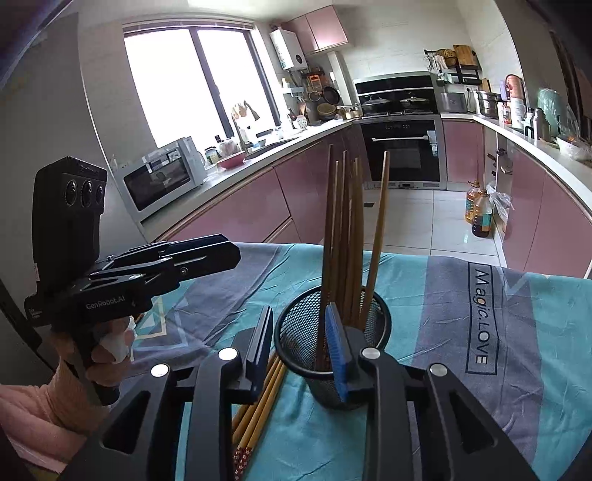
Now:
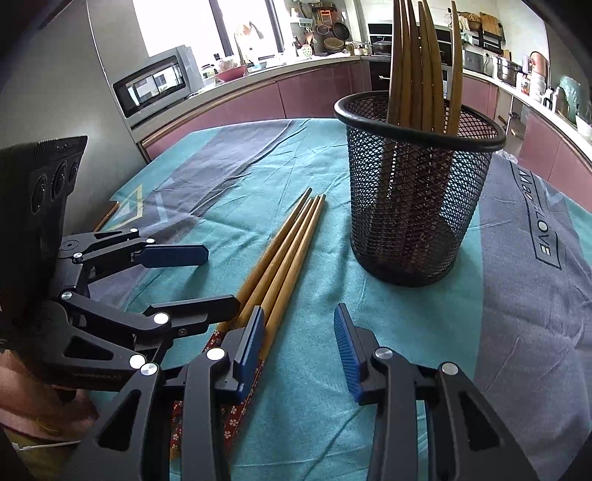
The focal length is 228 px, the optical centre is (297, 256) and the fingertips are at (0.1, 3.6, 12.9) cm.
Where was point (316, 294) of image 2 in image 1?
[283, 414]
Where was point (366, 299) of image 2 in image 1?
[311, 418]
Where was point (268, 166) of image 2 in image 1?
[259, 303]
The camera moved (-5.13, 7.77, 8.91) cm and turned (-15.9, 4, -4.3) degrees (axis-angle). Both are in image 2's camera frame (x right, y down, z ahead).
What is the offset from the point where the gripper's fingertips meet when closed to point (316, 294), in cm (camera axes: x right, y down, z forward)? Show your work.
Match in image 1: (283, 414)
Lens distortion: too large to triangulate
Estimated depth ≈ 14.0 cm
Right of the camera = (x − centre x) × depth / focal length = (316 − 297) × 14.0 / 228 = 1.2 cm
Down from the camera = (y − centre y) × depth / focal length = (294 − 256) × 14.0 / 228 = 2.3 cm
Offset = (right, down, depth) − fingertips = (1.2, 2.3, 14.0) − (0.1, 3.6, 12.9) = (1.1, -1.3, 1.1) cm
Would closing now pinch that exact spot? maybe
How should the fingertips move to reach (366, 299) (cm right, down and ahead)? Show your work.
Match in image 1: (311, 418)
Lens distortion: significant, but it mostly cancels in the depth
Without the rotation = (311, 418) rotated by (15.9, -4, 4.3) degrees = (286, 337)
Parallax in x = 286 − 366 = -80 px
Pixels from centre = 286 − 297 = -11 px
Depth = (focal length × move right − pixels from centre × move ahead) / parallax = (228 × (-5.13) − (-11) × 8.91) / (-80) = (-1169.64 − (-98.01)) / (-80) = -1071.63 / (-80) = 13.4 cm
Right of the camera ≈ 4.2 cm
Down from the camera ≈ 2.6 cm
Offset = (right, down, depth) − fingertips = (4.2, 2.6, 13.4) − (0.1, 3.6, 12.9) = (4.1, -1.0, 0.5) cm
Would closing now pinch that exact spot? maybe
